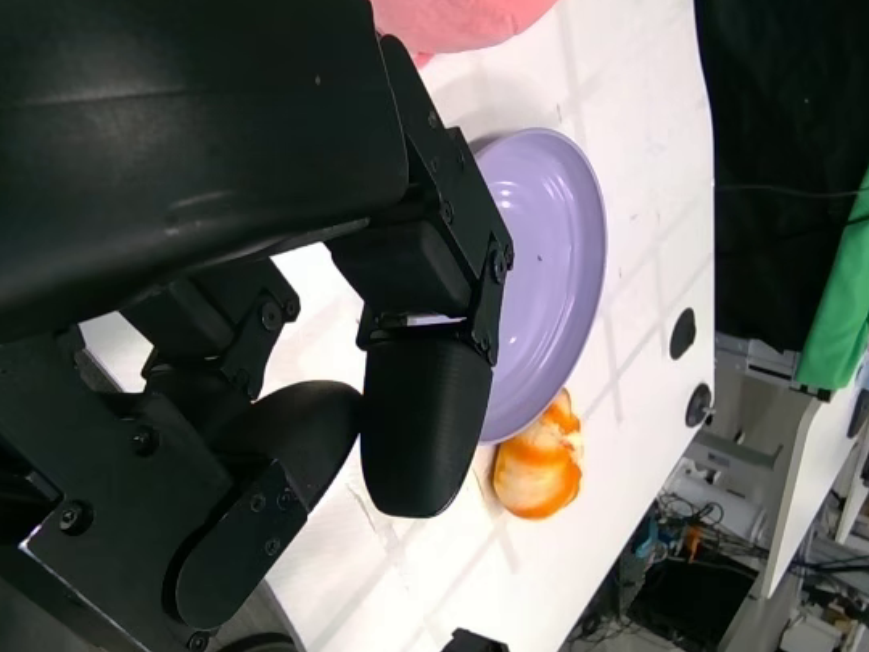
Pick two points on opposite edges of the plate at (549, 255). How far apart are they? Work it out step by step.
Real size ≈ 19.2 cm
Edge pixels: (540, 129), (543, 407)
Size in the image = √((543 − 540)² + (407 − 129)²) = 278 px
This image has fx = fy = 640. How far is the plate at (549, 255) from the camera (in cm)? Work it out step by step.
Distance from the camera = focal length × real size ÷ size in the image = 640 × 19.2 ÷ 278 = 44.2 cm
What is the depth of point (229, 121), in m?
0.068
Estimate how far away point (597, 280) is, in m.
0.476
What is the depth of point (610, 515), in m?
0.695
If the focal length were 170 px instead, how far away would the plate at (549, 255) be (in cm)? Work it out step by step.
Distance from the camera = focal length × real size ÷ size in the image = 170 × 19.2 ÷ 278 = 11.7 cm
